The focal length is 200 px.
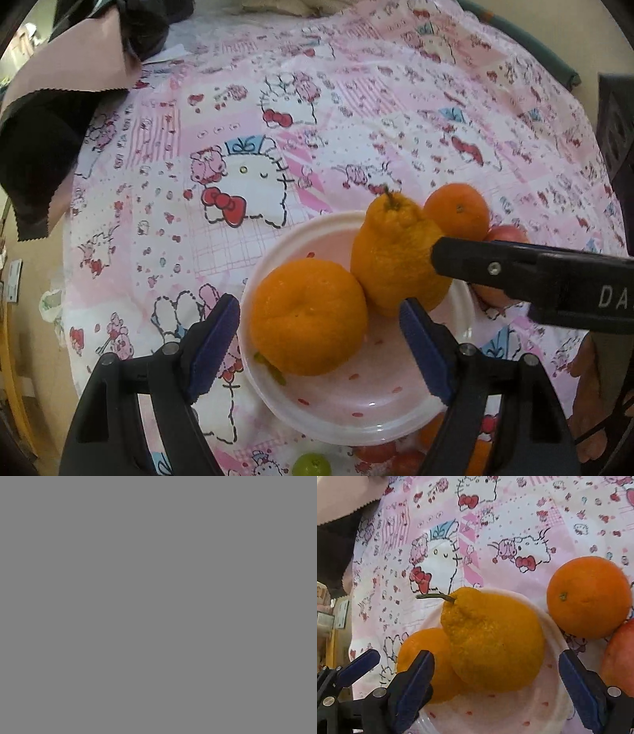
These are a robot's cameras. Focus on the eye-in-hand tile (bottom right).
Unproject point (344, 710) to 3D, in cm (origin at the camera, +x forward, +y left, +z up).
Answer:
(6.8, 6.4, -5.0)

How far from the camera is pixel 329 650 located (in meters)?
1.201

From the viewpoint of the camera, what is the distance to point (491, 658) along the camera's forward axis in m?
0.134

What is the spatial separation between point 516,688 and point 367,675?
296 millimetres

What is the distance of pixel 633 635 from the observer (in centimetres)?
10.0

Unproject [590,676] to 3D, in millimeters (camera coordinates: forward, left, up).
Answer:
(80, -55, -36)

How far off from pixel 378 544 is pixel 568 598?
41.9 cm

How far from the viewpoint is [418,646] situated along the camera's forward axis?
185 mm

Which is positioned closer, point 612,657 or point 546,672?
point 612,657

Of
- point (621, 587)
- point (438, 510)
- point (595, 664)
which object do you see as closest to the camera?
point (621, 587)

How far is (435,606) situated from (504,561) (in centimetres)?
11.3

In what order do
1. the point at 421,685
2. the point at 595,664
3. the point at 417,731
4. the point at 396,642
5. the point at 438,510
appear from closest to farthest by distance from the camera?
the point at 421,685, the point at 595,664, the point at 417,731, the point at 396,642, the point at 438,510

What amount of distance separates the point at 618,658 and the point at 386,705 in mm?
140

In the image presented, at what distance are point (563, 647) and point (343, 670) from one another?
8.22 inches

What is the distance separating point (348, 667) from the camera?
15.9 cm

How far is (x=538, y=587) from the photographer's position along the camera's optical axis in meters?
0.201

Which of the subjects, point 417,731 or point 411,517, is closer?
point 417,731

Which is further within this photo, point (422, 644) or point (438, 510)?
point (438, 510)

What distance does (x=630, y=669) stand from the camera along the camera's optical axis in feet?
0.311

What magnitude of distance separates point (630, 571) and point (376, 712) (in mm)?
229

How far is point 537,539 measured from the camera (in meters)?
0.218

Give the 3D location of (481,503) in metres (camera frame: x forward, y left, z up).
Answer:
(0.285, -0.006, 0.162)

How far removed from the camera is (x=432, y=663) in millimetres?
113
